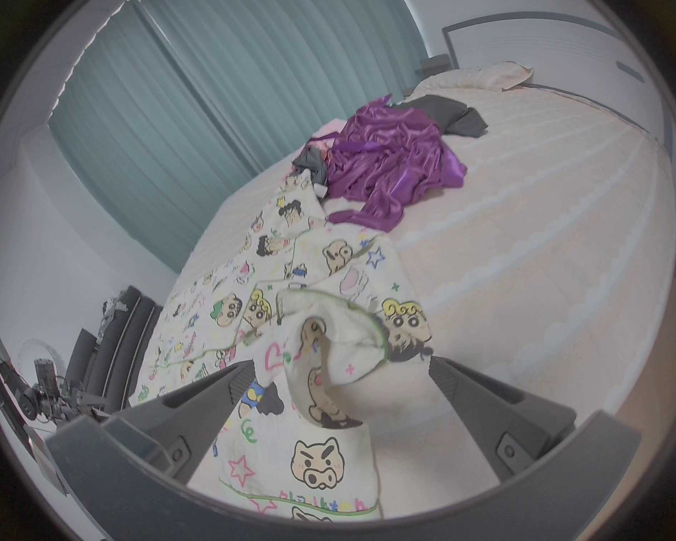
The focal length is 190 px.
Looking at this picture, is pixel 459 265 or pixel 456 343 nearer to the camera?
pixel 456 343

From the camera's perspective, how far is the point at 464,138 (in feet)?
0.952

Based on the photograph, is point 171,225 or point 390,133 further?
point 171,225

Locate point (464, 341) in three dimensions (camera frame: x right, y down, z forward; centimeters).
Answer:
(9.2, 5.2, 11.5)

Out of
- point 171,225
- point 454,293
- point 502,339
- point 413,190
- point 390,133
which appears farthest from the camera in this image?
point 171,225

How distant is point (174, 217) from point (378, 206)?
2108 mm

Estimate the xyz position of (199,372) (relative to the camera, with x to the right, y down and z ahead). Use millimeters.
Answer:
(-194, 143, 202)

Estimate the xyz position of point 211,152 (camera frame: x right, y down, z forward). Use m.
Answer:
(-1.033, -0.967, 1.176)

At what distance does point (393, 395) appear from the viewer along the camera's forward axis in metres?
0.111

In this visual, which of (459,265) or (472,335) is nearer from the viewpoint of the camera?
(472,335)

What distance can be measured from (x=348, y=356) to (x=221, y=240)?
60.5cm

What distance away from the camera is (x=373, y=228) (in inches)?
8.63

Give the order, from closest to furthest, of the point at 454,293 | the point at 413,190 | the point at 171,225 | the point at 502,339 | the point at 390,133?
the point at 502,339 → the point at 454,293 → the point at 413,190 → the point at 390,133 → the point at 171,225

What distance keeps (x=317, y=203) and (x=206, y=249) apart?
1.743ft

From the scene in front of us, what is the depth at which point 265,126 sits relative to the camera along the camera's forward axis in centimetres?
114.4

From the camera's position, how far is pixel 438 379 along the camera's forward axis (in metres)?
0.079

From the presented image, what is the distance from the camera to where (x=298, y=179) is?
13.73 inches

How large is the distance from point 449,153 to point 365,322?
239mm

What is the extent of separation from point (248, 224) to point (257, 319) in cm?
38.3

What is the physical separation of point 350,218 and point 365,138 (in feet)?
0.582

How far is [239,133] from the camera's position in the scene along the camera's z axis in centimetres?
112.3

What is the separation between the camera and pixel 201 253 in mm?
608

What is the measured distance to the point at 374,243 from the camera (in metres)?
0.196
